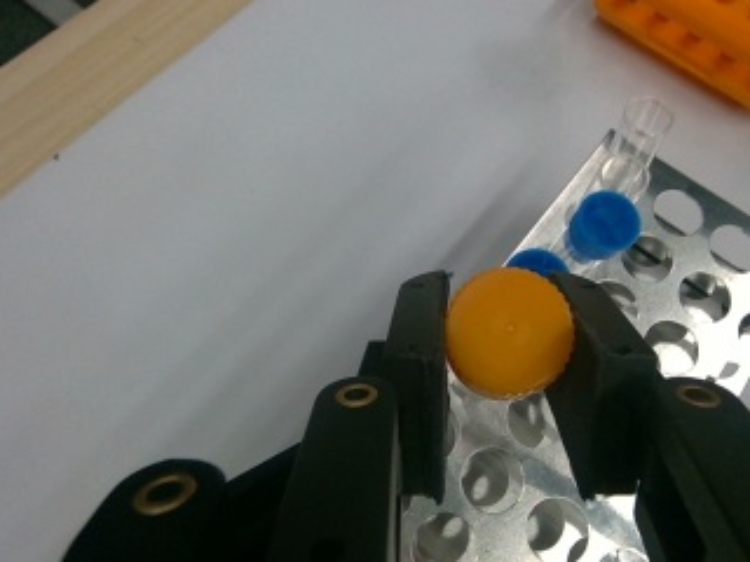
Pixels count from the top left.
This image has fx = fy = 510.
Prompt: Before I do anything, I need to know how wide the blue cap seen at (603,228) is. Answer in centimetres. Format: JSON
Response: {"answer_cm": 1.5}

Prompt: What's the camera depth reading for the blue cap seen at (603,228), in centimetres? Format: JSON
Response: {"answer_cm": 10.9}

